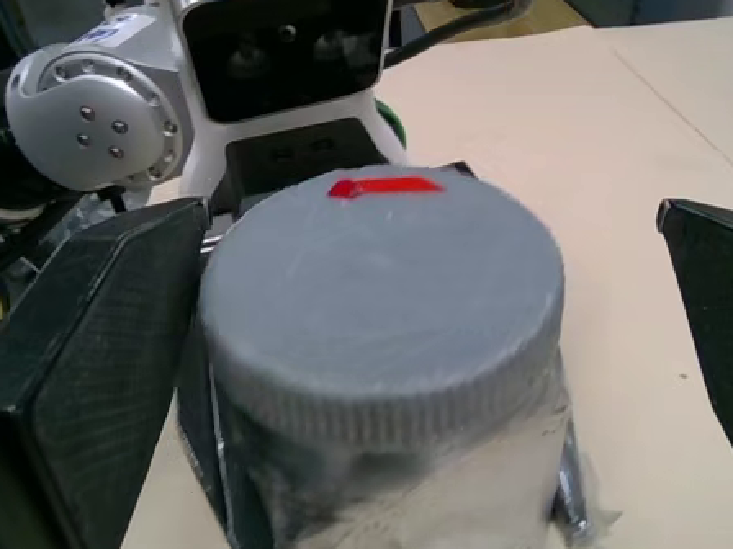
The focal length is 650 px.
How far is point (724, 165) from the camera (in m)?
0.424
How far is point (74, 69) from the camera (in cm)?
21.2
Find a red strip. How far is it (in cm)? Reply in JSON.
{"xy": [346, 188], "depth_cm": 9.3}
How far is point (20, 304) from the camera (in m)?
0.064
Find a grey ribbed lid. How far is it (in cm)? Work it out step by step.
Location: (390, 319)
Edge pixels: (200, 308), (560, 308)
Apparent span = 560 - 200 = 360 px
Actual span ≈ 4.1 cm
Distance from the camera = focal length · actual span / apparent span = 650 · 4.1 / 360 = 7.4 cm
